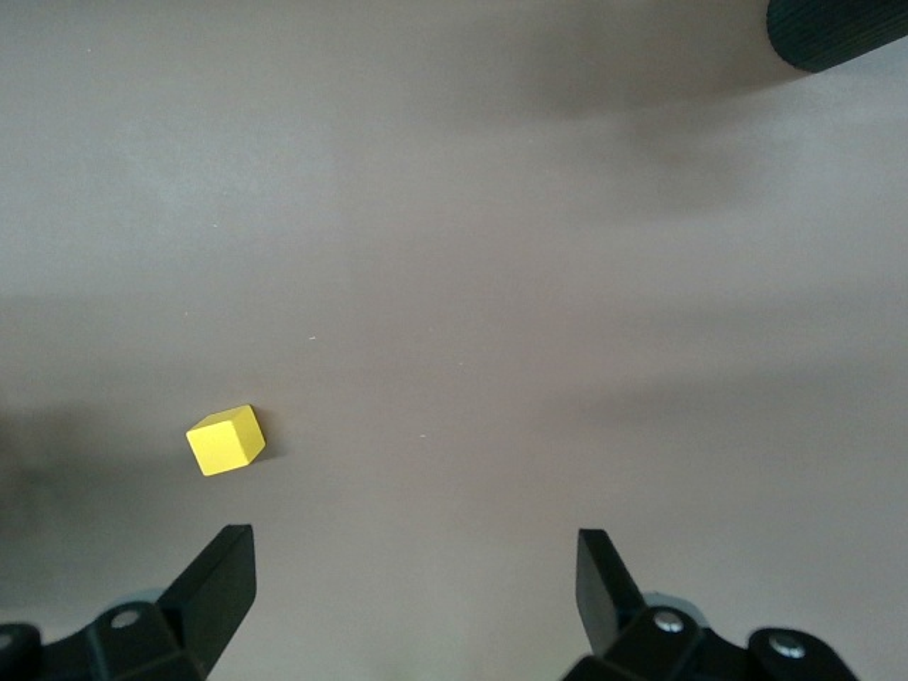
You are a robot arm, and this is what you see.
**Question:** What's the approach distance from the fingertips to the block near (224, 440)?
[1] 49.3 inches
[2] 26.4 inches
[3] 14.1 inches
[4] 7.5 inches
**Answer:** [3]

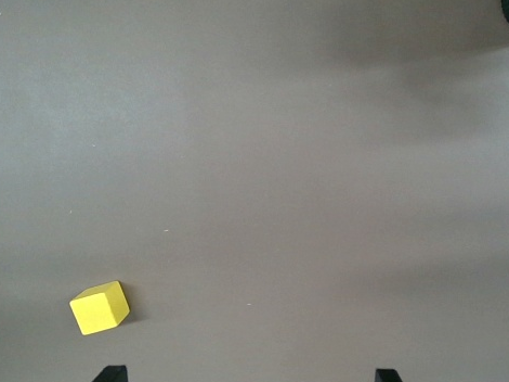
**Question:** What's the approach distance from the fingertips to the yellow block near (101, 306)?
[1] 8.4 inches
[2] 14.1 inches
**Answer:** [2]

